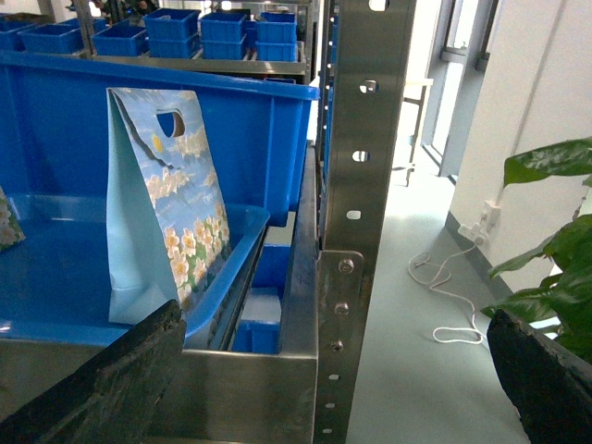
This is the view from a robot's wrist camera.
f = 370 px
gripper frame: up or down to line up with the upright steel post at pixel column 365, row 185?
down

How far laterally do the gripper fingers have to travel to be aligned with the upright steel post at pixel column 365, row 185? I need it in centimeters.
right 3.3 cm

